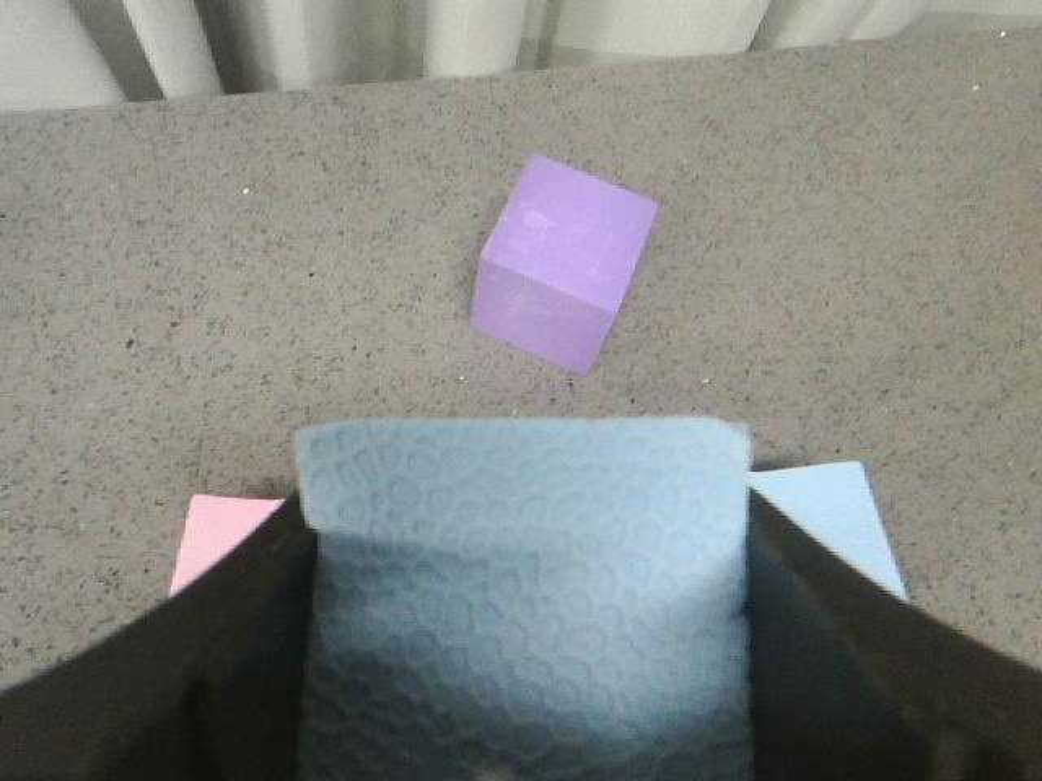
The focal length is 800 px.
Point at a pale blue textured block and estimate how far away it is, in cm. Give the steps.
Position in the image: (529, 581)
Endpoints: (314, 601), (744, 599)
Apparent size = sqrt((744 - 314)^2 + (601 - 599)^2) = 430 px
Real size ≈ 5.3 cm
Depth = focal length * real size / apparent size = 800 * 5.3 / 430 = 9.9 cm
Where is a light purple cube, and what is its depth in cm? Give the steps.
Position in the image: (565, 243)
Endpoints: (522, 346), (594, 177)
Apparent size = sqrt((594 - 522)^2 + (346 - 177)^2) = 184 px
Real size ≈ 8.0 cm
Depth = focal length * real size / apparent size = 800 * 8.0 / 184 = 34.8 cm
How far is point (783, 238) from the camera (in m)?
0.42
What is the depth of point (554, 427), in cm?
10.1
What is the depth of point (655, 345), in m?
0.38
